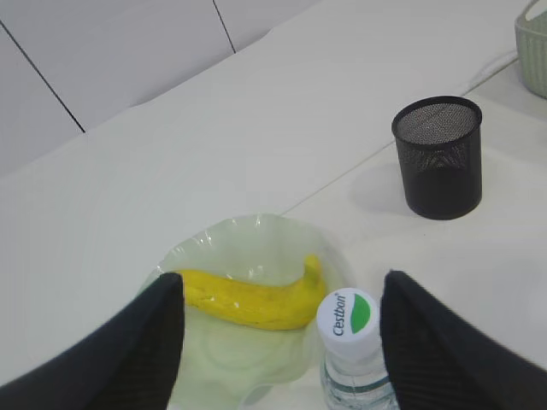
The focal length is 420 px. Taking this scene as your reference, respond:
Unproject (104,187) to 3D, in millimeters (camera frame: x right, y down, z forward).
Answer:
(-297, -6, 742)

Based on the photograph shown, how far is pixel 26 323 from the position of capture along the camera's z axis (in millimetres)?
548

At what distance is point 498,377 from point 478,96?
23.36 inches

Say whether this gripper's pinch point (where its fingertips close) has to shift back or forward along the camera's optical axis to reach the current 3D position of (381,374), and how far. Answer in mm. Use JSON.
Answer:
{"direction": "forward", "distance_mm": 93}

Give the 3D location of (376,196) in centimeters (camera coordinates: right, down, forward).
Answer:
(12.3, 0.7, 50.6)

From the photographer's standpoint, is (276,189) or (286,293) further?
(276,189)

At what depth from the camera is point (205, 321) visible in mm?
449

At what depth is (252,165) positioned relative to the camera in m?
0.64

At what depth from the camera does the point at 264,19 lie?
1016 mm

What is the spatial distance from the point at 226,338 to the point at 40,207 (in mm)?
519

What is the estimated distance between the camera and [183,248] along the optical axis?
0.48 m

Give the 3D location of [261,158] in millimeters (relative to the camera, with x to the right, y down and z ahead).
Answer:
(-20, -50, 647)

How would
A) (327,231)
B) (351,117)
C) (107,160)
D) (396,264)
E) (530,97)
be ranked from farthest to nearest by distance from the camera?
(107,160) → (351,117) → (530,97) → (327,231) → (396,264)

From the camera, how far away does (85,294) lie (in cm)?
55.1

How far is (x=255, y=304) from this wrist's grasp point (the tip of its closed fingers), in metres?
0.30

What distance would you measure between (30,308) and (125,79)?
53.8cm

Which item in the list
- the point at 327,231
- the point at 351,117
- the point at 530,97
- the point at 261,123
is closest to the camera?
the point at 327,231

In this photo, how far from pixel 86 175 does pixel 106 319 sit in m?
0.38

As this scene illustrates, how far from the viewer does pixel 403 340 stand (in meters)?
0.10

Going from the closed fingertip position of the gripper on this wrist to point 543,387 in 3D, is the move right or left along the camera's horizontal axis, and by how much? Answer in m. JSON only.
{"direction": "right", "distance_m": 0.040}

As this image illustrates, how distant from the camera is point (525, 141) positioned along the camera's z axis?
0.50 metres

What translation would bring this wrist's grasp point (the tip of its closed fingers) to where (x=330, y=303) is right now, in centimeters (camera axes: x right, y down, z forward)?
(2.6, 2.5, 9.1)

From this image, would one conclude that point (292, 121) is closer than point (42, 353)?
No

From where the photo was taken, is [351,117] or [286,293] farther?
[351,117]

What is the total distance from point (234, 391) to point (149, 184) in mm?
407

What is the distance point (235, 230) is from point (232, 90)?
0.46 metres

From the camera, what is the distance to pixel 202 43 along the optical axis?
0.97 meters
